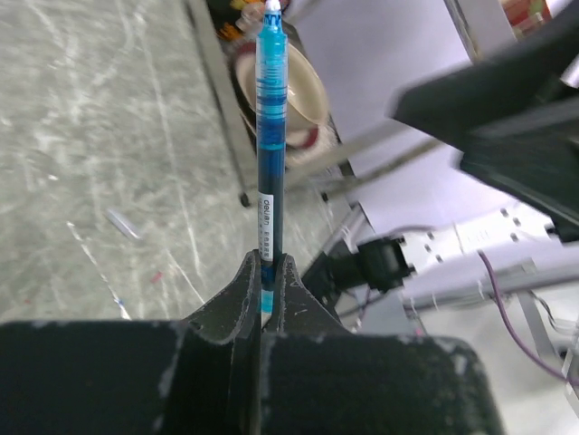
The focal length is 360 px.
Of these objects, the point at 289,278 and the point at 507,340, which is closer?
the point at 289,278

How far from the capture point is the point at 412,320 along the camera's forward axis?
0.918 m

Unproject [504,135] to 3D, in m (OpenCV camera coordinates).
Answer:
(0.068, -0.026, 0.110)

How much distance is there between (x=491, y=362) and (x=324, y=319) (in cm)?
114.3

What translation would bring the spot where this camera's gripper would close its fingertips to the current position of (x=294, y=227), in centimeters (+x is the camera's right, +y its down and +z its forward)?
(1.6, -0.4, 45.6)

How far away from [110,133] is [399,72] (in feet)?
1.981

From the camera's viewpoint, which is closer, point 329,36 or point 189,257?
point 189,257

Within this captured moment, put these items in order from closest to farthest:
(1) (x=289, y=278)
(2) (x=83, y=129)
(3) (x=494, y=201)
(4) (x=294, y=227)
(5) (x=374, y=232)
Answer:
(1) (x=289, y=278)
(2) (x=83, y=129)
(4) (x=294, y=227)
(3) (x=494, y=201)
(5) (x=374, y=232)

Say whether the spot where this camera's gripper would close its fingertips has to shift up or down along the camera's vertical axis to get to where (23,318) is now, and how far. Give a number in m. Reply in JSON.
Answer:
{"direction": "down", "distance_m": 0.055}

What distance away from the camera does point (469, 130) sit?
0.170 meters

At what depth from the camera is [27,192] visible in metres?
0.288

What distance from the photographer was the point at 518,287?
2.547 feet

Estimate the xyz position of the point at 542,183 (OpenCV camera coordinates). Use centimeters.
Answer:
(8.7, -1.2, 11.9)

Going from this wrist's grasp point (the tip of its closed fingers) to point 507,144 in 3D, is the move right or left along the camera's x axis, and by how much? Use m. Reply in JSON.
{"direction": "right", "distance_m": 0.075}

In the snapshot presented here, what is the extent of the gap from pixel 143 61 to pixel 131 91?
0.059 metres

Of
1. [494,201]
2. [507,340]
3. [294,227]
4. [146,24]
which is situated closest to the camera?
[146,24]

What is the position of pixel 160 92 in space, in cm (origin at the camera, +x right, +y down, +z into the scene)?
(-16.4, -16.3, 45.3)

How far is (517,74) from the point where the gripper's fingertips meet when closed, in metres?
0.138

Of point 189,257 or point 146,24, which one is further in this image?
point 146,24

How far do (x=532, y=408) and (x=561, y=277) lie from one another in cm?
50.3

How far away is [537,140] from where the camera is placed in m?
0.111

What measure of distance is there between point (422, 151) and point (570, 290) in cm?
46.7

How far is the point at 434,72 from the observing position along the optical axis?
28.20 inches

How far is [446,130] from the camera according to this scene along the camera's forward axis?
0.552 feet

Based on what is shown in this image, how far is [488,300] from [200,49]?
0.789 meters

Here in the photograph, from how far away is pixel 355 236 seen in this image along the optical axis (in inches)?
31.52

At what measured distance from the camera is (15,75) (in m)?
0.313
